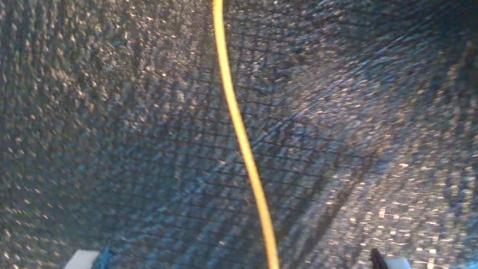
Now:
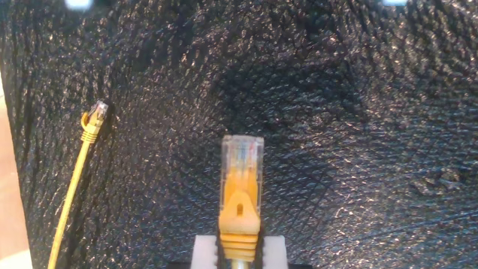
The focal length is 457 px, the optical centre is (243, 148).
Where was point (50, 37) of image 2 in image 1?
out of view
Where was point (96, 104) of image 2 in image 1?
out of view
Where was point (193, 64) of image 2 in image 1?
out of view
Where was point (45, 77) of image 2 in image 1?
out of view
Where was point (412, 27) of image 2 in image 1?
out of view
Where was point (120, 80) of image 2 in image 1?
out of view
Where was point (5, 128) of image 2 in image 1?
out of view
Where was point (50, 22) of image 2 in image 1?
out of view
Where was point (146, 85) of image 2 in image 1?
out of view
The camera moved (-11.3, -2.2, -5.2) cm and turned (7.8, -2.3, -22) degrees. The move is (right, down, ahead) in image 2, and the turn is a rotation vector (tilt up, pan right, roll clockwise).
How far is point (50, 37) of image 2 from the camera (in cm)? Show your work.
Match in image 1: out of view, so can't triangulate
Depth by eye ≈ 41.9 cm
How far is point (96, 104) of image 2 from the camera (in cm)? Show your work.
Match in image 1: out of view, so can't triangulate
Depth by eye ≈ 41.4 cm
